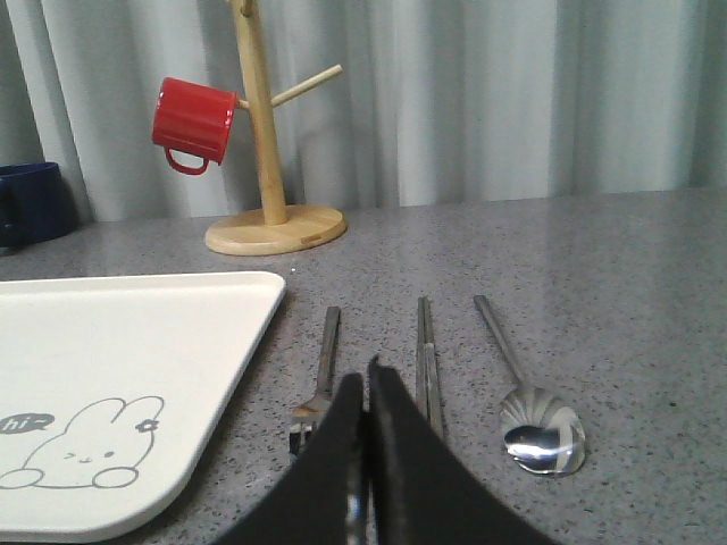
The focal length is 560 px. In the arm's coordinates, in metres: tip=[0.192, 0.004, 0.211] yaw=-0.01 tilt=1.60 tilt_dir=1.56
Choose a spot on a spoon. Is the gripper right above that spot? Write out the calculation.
Spoon: at (543, 432)
Spot straight below the gripper: below the picture
Gap right in the picture ≈ 0.069 m
Gap up in the picture ≈ 0.114 m
Picture right, in the arm's axes = (cos(yaw), sin(yaw)) = (cos(-0.01), sin(-0.01)) = (1.000, -0.010)
Picture up, in the arm's axes = (-sin(yaw), cos(yaw)) = (0.010, 1.000)
Move = gap right * picture right + gap up * picture up = 0.069 * (1.000, -0.010) + 0.114 * (0.010, 1.000) = (0.070, 0.113) m
New position = tip + move = (0.192, 0.004) + (0.070, 0.113) = (0.262, 0.117) m
Length of the move = sqrt(0.070^2 + 0.113^2) = 0.133 m
Lined up (within 0.02 m)? 0.133 >= 0.02, so no
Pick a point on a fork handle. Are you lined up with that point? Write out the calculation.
Fork handle: at (324, 380)
Spot straight below the gripper: below the picture
Gap right in the picture ≈ -0.036 m
Gap up in the picture ≈ 0.180 m
Picture right, in the arm's axes = (cos(yaw), sin(yaw)) = (cos(-0.01), sin(-0.01)) = (1.000, -0.010)
Picture up, in the arm's axes = (-sin(yaw), cos(yaw)) = (0.010, 1.000)
Move = gap right * picture right + gap up * picture up = -0.036 * (1.000, -0.010) + 0.180 * (0.010, 1.000) = (-0.034, 0.180) m
New position = tip + move = (0.192, 0.004) + (-0.034, 0.180) = (0.158, 0.184) m
Length of the move = sqrt((-0.034)^2 + 0.180^2) = 0.183 m
Lined up (within 0.02 m)? 0.183 >= 0.02, so no
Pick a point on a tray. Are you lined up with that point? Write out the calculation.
Tray: at (122, 368)
Spot straight below the gripper: below the picture
Gap right in the picture ≈ -0.164 m
Gap up in the picture ≈ 0.208 m
Picture right, in the arm's axes = (cos(yaw), sin(yaw)) = (cos(-0.01), sin(-0.01)) = (1.000, -0.010)
Picture up, in the arm's axes = (-sin(yaw), cos(yaw)) = (0.010, 1.000)
Move = gap right * picture right + gap up * picture up = -0.164 * (1.000, -0.010) + 0.208 * (0.010, 1.000) = (-0.162, 0.210) m
New position = tip + move = (0.192, 0.004) + (-0.162, 0.210) = (0.030, 0.214) m
Length of the move = sqrt((-0.162)^2 + 0.210^2) = 0.265 m
Lined up (within 0.02 m)? 0.265 >= 0.02, so no
